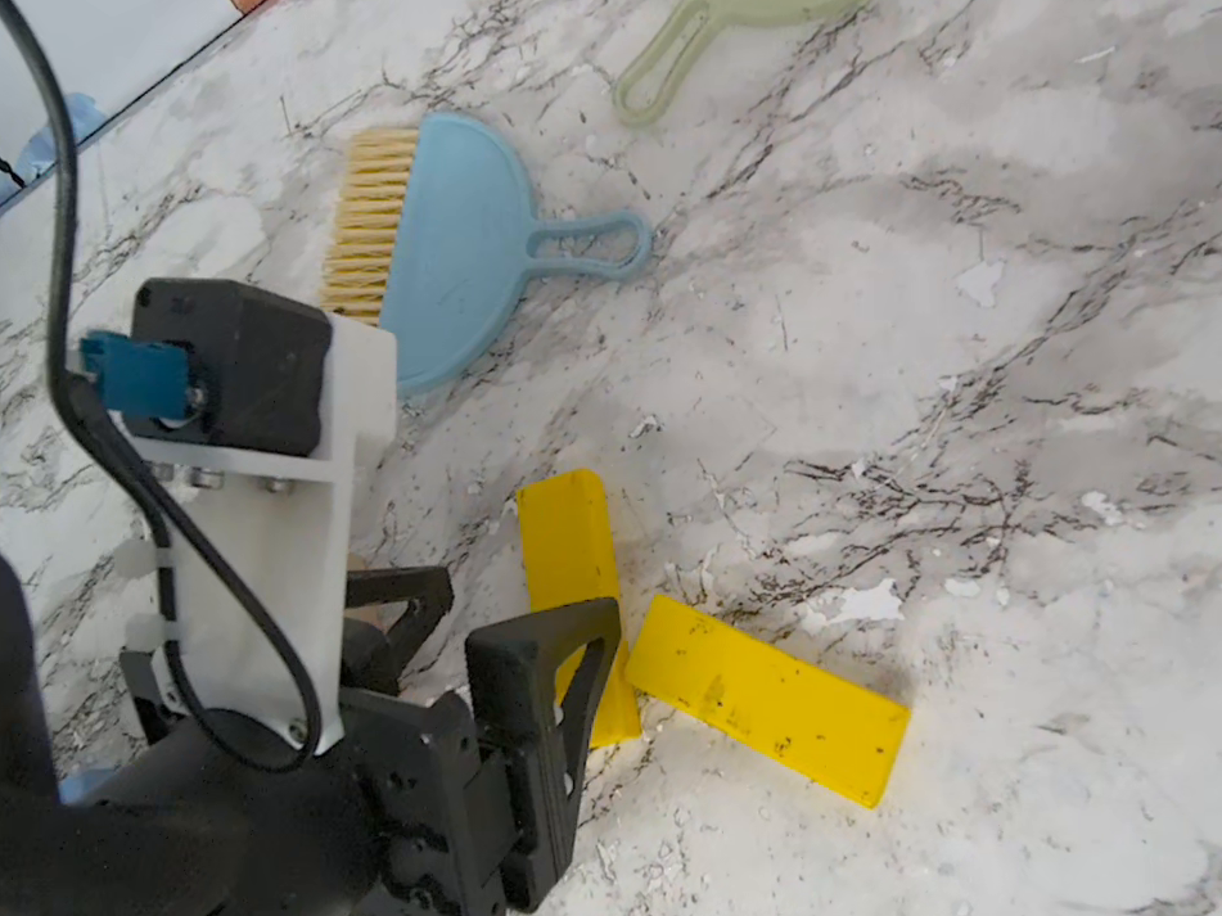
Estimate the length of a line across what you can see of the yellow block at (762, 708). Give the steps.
Real span: about 3.0 cm
Edges: (745, 746), (787, 655)
Span in pixels = sqrt((787 - 745)^2 + (746 - 655)^2) = 100 px
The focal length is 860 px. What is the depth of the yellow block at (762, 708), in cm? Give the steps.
Distance = focal length * real span / span in pixels = 860 * 3.0 / 100 = 25.8 cm
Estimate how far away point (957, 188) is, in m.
0.299
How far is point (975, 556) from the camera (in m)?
0.272
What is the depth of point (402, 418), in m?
0.364
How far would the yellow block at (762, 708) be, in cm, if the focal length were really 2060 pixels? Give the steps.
Distance = focal length * real span / span in pixels = 2060 * 3.0 / 100 = 61.8 cm
